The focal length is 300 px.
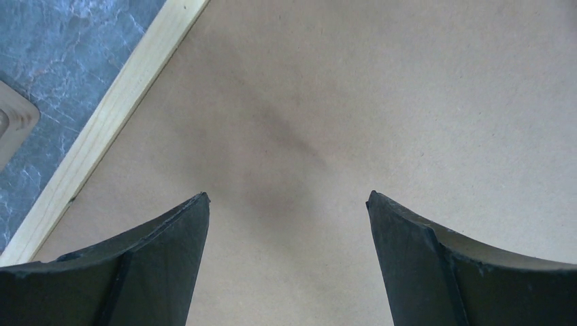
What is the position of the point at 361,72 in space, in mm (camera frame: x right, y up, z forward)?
(39, 53, 170)

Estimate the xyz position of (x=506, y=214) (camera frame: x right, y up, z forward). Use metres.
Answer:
(0.148, -0.035, 0.203)

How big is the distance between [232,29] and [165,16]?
0.03m

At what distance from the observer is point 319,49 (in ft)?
0.54

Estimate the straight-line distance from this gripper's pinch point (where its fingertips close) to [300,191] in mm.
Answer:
43

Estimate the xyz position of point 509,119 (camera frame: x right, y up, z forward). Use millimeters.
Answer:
(134, 28, 181)

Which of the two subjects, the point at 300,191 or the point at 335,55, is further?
the point at 300,191

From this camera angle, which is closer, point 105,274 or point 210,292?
point 105,274

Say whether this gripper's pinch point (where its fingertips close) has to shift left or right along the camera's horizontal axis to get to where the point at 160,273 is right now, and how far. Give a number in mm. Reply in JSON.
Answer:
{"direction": "left", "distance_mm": 41}

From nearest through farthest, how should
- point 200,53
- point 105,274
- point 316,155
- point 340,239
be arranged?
point 105,274 < point 200,53 < point 316,155 < point 340,239

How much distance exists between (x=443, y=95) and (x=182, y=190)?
171mm

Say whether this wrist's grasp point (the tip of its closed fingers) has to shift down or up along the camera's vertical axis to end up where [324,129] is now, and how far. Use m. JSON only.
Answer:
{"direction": "up", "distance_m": 0.040}

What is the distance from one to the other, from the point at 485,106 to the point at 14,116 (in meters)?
0.27

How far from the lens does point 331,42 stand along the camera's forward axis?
16.4cm

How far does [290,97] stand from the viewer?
0.565 feet

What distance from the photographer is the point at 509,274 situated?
0.179 feet

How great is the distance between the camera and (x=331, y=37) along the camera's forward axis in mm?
163

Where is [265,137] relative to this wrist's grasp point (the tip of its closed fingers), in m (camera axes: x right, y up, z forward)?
(-0.015, 0.035, 0.030)

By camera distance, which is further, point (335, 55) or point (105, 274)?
point (335, 55)

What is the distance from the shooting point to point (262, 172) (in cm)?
18.6

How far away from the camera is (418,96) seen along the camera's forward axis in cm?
17.5

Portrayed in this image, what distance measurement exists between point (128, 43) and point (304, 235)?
16.1 centimetres

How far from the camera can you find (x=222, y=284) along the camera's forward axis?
212 millimetres

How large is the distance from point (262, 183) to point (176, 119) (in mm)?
65

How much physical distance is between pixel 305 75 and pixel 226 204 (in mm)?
95

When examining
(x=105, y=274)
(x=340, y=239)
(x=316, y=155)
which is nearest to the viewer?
(x=105, y=274)

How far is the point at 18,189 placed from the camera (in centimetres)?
19.2
